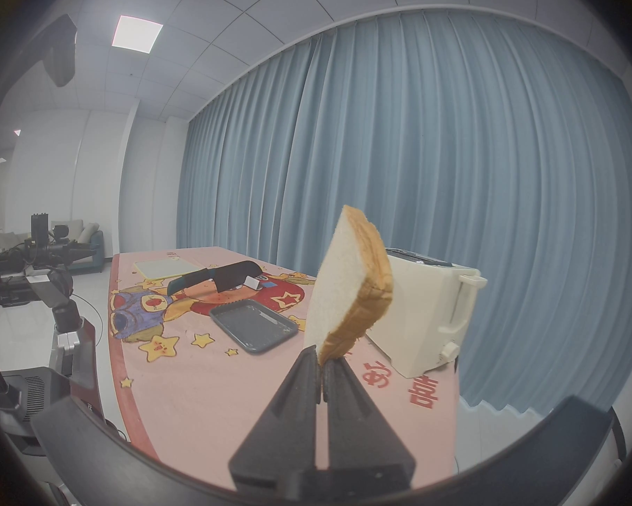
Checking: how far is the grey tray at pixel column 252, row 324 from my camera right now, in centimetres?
30.6
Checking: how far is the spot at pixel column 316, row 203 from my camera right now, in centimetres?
121.7
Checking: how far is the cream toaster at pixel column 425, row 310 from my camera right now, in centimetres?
19.7
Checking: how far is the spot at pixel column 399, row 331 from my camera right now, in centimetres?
23.3
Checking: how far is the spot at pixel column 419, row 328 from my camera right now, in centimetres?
20.0
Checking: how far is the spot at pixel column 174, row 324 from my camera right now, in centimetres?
25.9
